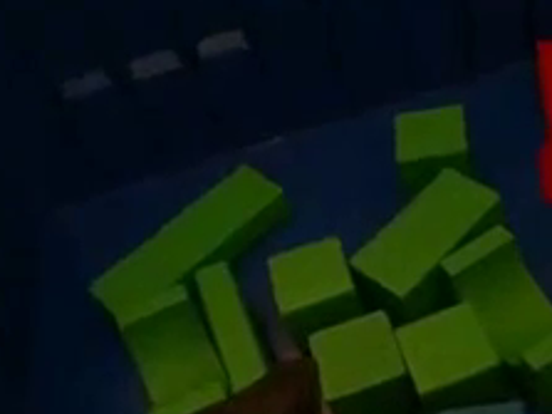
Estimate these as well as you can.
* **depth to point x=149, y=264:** 0.353 m
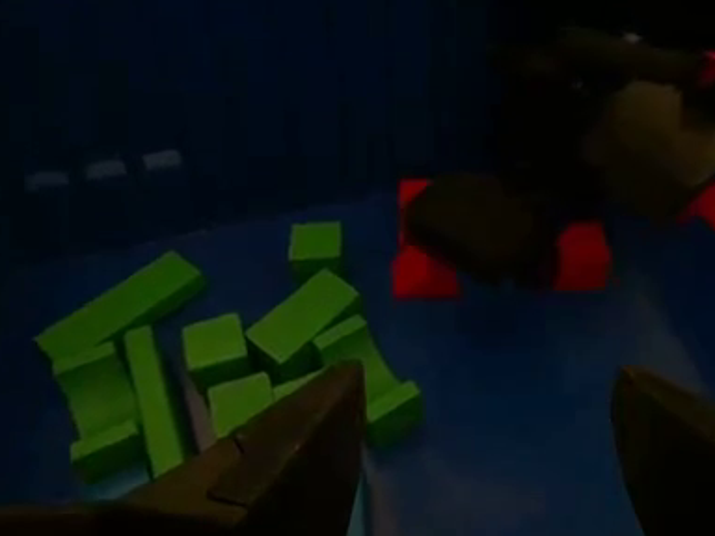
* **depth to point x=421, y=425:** 0.311 m
